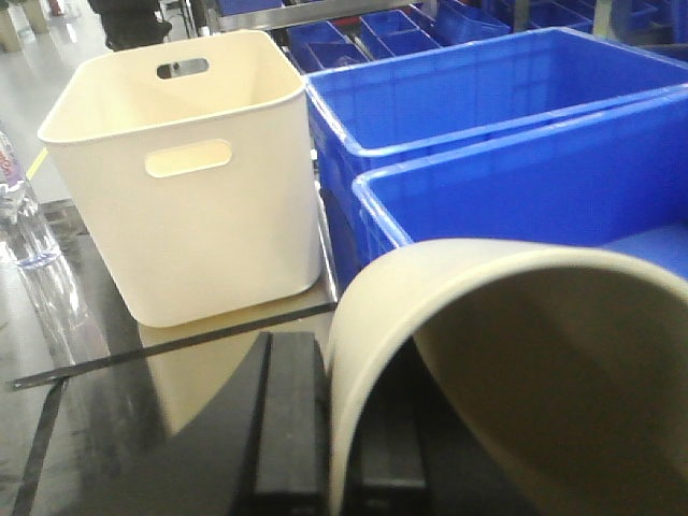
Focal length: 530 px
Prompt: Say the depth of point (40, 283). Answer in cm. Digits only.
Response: 69.2

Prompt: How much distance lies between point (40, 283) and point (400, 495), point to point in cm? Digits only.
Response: 73.2

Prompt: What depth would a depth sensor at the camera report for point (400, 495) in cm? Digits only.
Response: 7.2

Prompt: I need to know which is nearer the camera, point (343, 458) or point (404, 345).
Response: point (343, 458)

